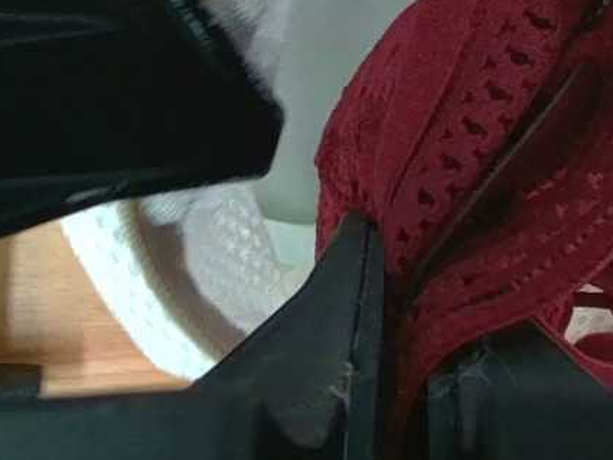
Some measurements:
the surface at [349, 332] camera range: 9.7 centimetres.
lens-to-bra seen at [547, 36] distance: 10.1 centimetres.
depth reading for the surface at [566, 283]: 9.4 centimetres.
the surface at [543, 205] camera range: 10.0 centimetres.
